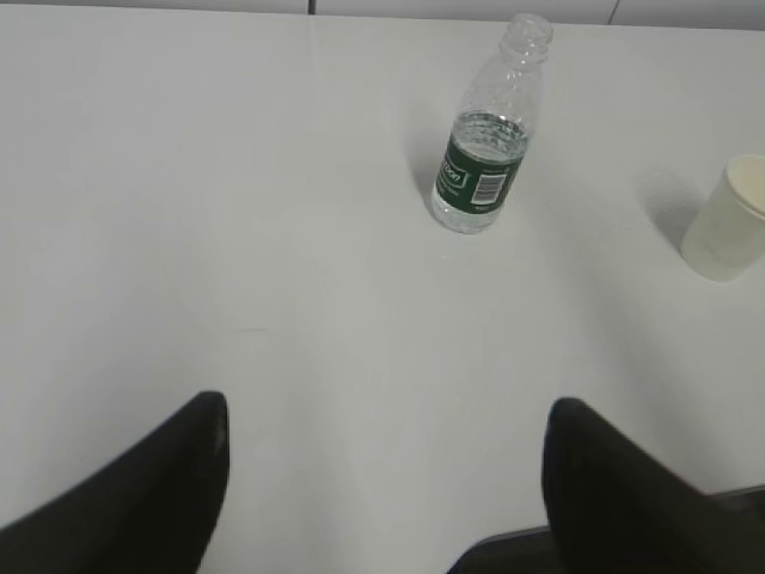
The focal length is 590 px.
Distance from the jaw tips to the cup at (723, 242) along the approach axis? Roughly 33.7 centimeters
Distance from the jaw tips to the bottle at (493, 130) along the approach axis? Roughly 31.8 centimeters
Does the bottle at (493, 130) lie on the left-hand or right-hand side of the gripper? Right
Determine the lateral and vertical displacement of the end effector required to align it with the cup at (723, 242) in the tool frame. Right by 26.0 centimeters, down by 7.4 centimeters
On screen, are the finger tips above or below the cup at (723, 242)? Below
